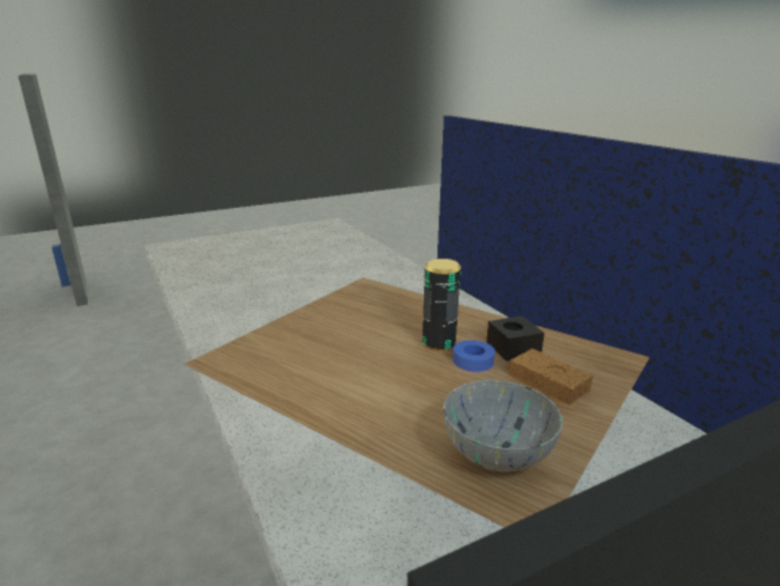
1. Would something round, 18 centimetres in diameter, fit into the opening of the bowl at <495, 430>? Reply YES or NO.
NO
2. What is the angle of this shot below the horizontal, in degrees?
23
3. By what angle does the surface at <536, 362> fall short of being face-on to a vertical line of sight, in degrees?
1
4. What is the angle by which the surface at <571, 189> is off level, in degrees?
90
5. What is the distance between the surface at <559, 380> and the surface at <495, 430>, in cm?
13
